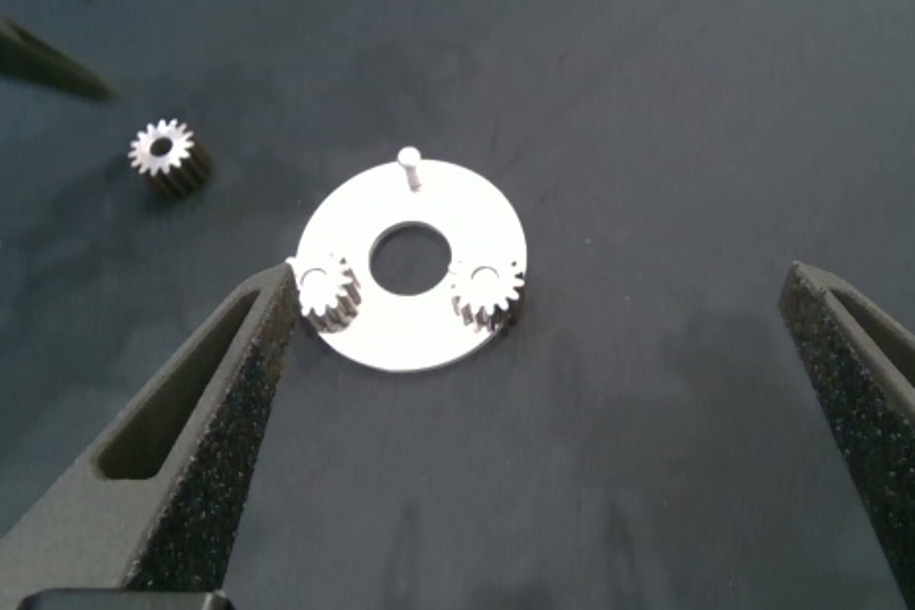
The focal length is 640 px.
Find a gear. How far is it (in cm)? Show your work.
Pixel: (170, 162)
Edge pixels: (147, 177), (193, 140)
Size in the image = √((193 − 147)² + (177 − 140)²) = 59 px
Physical size ≈ 3.6 cm
Depth = focal length × physical size ÷ size in the image = 640 × 3.6 ÷ 59 = 39.1 cm
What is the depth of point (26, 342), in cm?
38.4
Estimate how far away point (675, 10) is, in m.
0.454
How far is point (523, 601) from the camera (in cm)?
31.4
